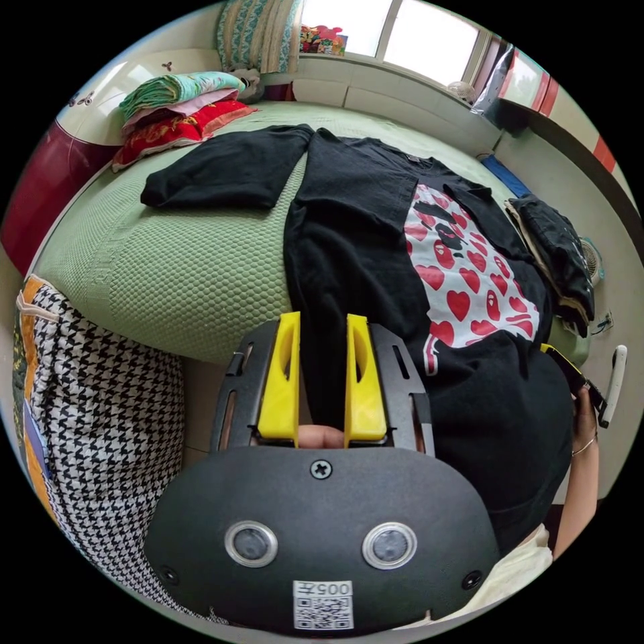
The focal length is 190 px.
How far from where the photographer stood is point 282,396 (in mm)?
74

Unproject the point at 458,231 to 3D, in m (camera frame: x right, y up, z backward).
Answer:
(0.222, 0.159, -0.240)

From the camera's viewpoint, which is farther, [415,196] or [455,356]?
[415,196]

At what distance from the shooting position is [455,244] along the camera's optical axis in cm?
21.6

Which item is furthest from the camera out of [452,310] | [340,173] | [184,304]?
[340,173]

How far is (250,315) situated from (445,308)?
0.683ft

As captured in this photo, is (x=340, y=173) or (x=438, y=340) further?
(x=340, y=173)

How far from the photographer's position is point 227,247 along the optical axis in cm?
17.2

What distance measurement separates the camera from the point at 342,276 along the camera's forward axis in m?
0.180

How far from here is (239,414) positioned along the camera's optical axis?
65mm

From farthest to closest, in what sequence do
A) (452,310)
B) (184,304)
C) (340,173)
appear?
1. (340,173)
2. (452,310)
3. (184,304)

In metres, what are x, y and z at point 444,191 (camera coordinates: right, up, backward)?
(0.253, 0.287, -0.285)

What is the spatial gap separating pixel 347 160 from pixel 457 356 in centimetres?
34.1

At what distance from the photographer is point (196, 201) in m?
0.178

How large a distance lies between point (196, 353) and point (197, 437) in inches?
18.71

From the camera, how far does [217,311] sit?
16.7cm

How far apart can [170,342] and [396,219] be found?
320 millimetres

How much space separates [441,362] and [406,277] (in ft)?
0.321

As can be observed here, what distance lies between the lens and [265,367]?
0.274 ft

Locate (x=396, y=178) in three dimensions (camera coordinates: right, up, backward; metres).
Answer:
(0.126, 0.261, -0.252)

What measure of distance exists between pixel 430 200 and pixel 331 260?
0.828 ft

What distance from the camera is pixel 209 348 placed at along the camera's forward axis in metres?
0.183
